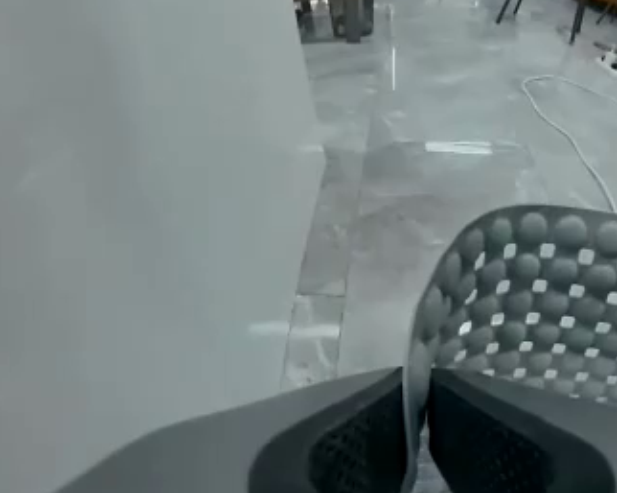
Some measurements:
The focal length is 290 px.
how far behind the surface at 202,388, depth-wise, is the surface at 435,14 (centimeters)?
99.6 cm
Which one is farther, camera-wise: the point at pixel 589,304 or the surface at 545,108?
The surface at 545,108
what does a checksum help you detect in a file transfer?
data corruption
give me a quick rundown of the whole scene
The view looks down past two dark-tipped gripper fingers closed on the edge of a grey, bumpy item full of small holes. A big plain white surface fills the left side, and beyond it is a shiny grey marbled floor with light reflections. A white cable runs across the floor on the right, and some dark legs show near the top edge.
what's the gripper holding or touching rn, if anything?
the rim of a grey perforated object
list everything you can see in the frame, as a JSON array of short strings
["gripper fingers", "grey perforated object with a bumpy texture", "large plain white surface", "glossy marbled floor", "white cable", "dark furniture legs"]
